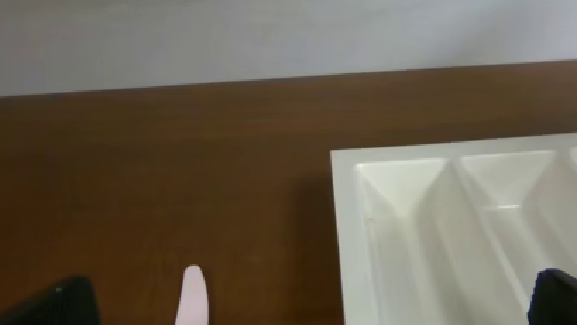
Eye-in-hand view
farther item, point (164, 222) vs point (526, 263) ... point (164, 222)
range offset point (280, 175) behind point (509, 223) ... 88 mm
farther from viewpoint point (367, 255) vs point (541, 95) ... point (541, 95)
